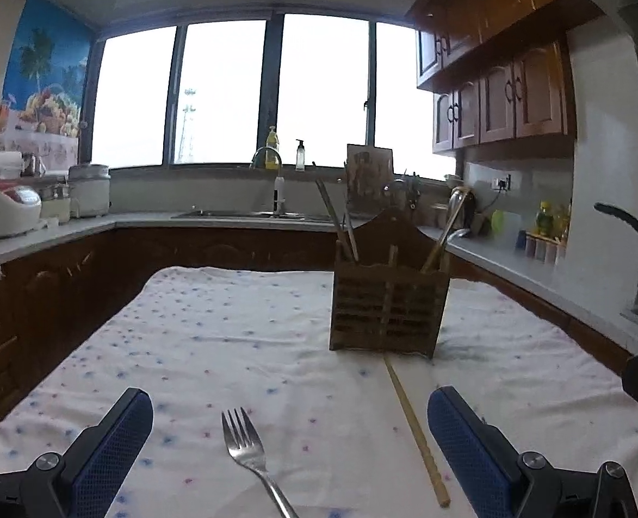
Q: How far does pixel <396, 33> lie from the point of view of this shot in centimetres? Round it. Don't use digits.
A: One hundred ninety-seven centimetres.
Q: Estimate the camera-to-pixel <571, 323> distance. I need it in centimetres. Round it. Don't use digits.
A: Fifty-six centimetres.
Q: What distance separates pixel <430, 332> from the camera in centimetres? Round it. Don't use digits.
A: Forty-one centimetres.
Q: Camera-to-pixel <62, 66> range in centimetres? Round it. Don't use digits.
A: One hundred forty-two centimetres.
